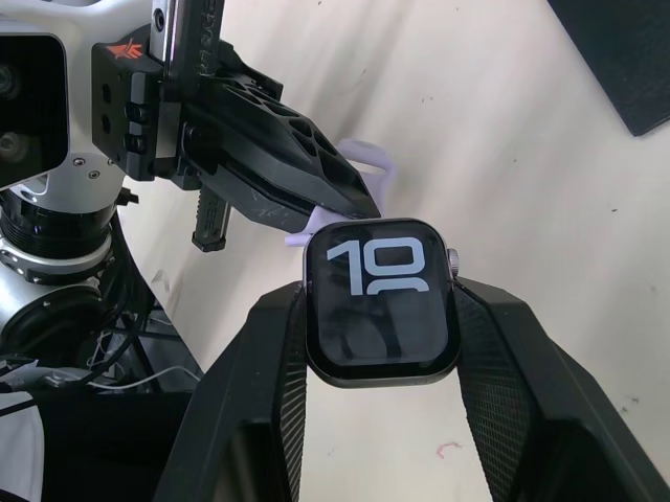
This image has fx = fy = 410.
Input: Quick check: how far is pixel (292,121) from pixel (171,244), in centimeters?
Output: About 30.5 centimetres
Input: Quick check: how far is pixel (545,374) from pixel (343,204), in centimeters?
Output: About 6.6 centimetres
Input: Quick check: how far is pixel (121,83) from pixel (511,373), in centimeters?
Output: About 12.5 centimetres
Input: Tell me the distance from the viewpoint to pixel (171,244). I need it in centimeters.
Output: About 38.7 centimetres
Input: Give me the depth of pixel (121,83). I need it in centimeters.
Output: About 11.8 centimetres
